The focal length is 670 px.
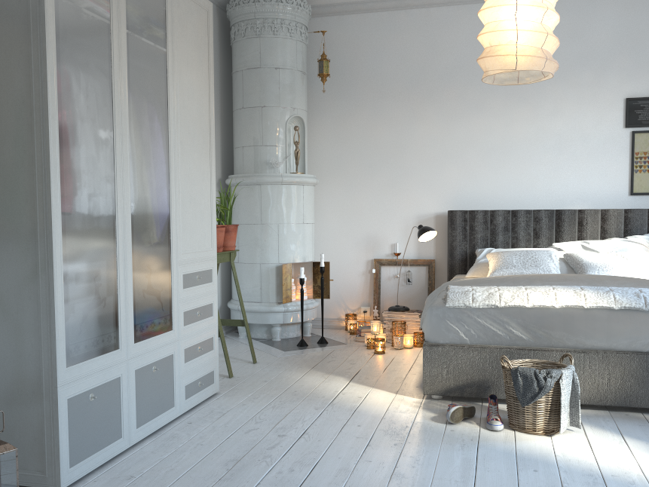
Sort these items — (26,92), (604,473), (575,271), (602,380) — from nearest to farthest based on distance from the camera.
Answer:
(26,92)
(604,473)
(602,380)
(575,271)

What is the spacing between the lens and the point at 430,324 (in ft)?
11.8

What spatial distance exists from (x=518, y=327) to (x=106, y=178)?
2.24 m

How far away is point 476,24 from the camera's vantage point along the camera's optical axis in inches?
220

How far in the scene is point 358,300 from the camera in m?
5.93

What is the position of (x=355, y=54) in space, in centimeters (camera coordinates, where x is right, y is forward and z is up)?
(27, 585, 164)

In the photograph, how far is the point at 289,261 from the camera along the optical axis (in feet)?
17.6

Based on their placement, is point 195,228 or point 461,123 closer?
point 195,228

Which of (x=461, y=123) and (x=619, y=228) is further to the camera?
(x=461, y=123)

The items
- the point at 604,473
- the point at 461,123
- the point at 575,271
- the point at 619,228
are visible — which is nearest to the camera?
the point at 604,473

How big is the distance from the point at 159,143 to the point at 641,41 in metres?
3.85

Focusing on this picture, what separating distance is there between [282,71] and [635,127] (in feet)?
9.22

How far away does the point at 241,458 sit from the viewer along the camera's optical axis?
275 centimetres

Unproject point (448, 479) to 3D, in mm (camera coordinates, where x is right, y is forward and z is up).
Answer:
(477, 2545, -903)

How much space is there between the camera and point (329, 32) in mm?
5901

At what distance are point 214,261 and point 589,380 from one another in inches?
81.9

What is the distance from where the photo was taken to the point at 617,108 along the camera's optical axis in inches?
210

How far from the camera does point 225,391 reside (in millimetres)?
3825

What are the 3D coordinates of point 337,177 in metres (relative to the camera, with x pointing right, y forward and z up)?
(0.11, 5.94, 0.58)

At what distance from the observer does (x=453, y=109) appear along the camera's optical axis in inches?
223

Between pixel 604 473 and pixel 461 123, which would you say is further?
pixel 461 123

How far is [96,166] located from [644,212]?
13.3 ft

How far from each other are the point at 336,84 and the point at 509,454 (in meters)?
3.91
